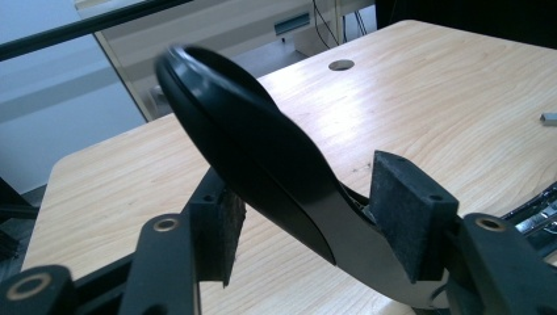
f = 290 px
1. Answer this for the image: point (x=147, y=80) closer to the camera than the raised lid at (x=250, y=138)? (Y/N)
N
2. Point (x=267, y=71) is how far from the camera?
The range from the camera to point (x=267, y=71) is 2007 mm.
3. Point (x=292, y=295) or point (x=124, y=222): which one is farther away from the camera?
Checking point (x=292, y=295) against point (x=124, y=222), the farther from the camera turns out to be point (x=124, y=222).
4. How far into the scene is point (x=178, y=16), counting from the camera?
Point (x=178, y=16) sits 1307 mm from the camera.
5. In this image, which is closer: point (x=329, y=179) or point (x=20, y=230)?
Comparing point (x=329, y=179) with point (x=20, y=230), the nearer to the camera is point (x=329, y=179).
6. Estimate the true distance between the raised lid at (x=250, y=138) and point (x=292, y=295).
The segment joining the raised lid at (x=250, y=138) and point (x=292, y=295) has a length of 220 mm.
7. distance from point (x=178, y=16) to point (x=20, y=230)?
The distance separating point (x=178, y=16) and point (x=20, y=230) is roughly 1235 mm.
